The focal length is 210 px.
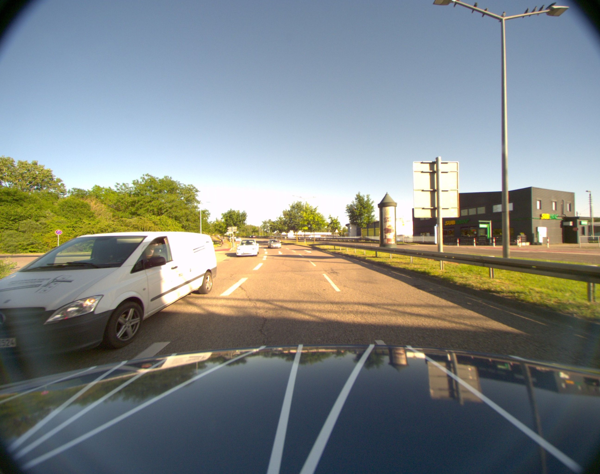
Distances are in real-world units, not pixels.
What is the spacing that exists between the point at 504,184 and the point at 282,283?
29.7 feet

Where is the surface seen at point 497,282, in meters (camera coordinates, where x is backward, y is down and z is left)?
(-6.39, 1.30, -5.95)

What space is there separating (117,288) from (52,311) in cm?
70

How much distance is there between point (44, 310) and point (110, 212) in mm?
56897

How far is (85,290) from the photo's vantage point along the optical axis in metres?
3.02

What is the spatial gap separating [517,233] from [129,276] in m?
39.9

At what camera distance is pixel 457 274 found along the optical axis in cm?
779

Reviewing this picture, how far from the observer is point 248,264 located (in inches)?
587

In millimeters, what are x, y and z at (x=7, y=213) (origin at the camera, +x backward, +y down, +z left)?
(-28560, -3471, 39746)

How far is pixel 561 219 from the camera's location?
28998 millimetres

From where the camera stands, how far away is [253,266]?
1344cm

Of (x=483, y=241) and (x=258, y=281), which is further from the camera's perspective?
(x=483, y=241)

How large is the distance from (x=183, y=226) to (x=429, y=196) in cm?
4371

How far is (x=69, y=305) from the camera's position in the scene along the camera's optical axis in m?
2.78

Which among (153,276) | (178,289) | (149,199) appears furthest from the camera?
(149,199)

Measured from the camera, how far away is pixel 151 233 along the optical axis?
32.5 meters

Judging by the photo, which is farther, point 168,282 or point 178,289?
point 178,289

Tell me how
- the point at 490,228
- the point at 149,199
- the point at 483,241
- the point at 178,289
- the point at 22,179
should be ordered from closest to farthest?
the point at 178,289
the point at 490,228
the point at 483,241
the point at 149,199
the point at 22,179

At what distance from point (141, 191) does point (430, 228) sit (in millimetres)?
56832

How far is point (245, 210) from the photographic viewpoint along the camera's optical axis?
46.1m

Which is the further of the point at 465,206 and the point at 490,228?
the point at 465,206

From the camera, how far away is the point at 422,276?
754 cm

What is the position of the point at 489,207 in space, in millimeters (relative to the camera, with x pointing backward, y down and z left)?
(-30888, -4670, -27649)
